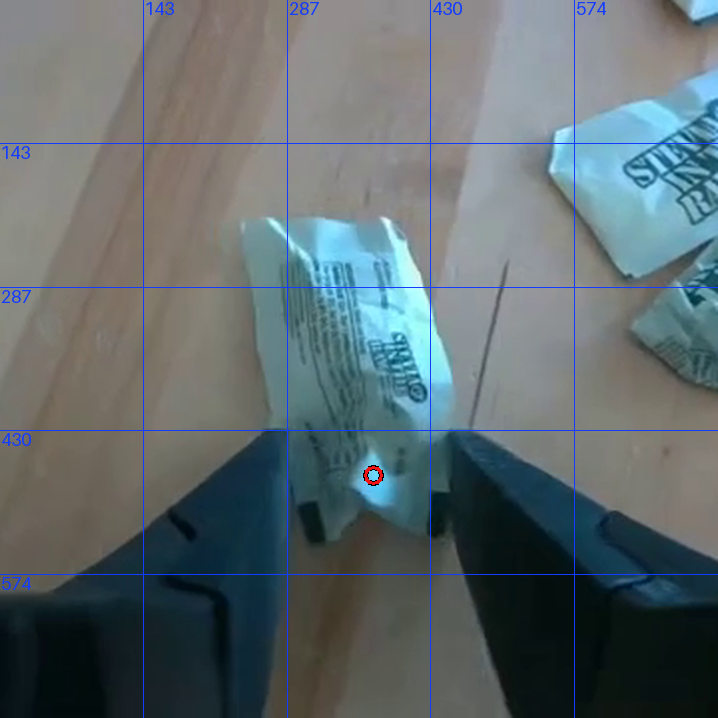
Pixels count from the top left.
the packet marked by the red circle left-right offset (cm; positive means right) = -0.2
